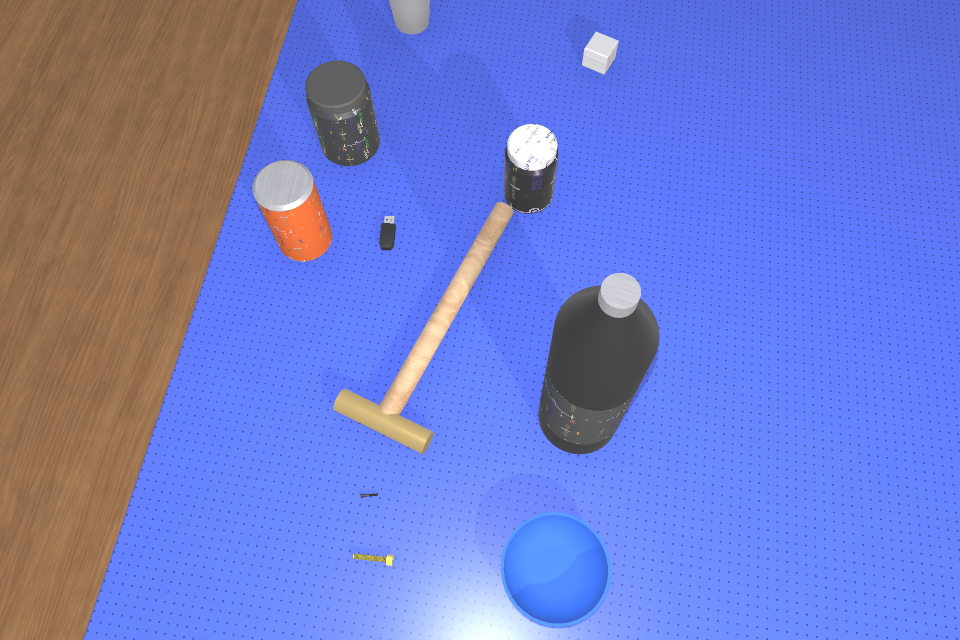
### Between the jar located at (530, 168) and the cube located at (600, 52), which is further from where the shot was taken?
the cube

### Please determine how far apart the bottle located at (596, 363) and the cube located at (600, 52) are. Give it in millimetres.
565 mm

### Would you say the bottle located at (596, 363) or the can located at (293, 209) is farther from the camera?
the can

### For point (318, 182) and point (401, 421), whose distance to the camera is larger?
point (318, 182)

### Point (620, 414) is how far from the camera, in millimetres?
751 mm

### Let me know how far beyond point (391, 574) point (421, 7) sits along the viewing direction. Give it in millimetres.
252 mm

